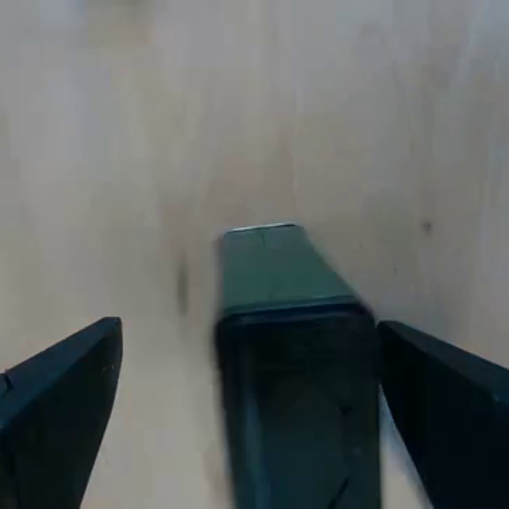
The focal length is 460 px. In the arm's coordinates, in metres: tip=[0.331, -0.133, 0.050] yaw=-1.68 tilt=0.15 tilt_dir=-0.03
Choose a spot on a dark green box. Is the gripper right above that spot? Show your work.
Dark green box: pixel (293, 368)
Spot straight below the gripper: (247, 338)
Gap right in the picture: about 0.007 m
Gap up in the picture: about 0.004 m
Picture right, in the arm's axes = (cos(yaw), sin(yaw)) = (cos(-1.68), sin(-1.68)) = (-0.109, -0.994)
Picture up, in the arm's axes = (-sin(yaw), cos(yaw)) = (0.994, -0.109)
Move = gap right * picture right + gap up * picture up = 0.007 * (-0.109, -0.994) + 0.004 * (0.994, -0.109) = (0.003, -0.007) m
New position = tip + move = (0.331, -0.133) + (0.003, -0.007) = (0.334, -0.140) m
Length of the move = sqrt(0.003^2 + (-0.007)^2) = 0.008 m
Lined up (within 0.02 m)? 0.008 < 0.02, so yes
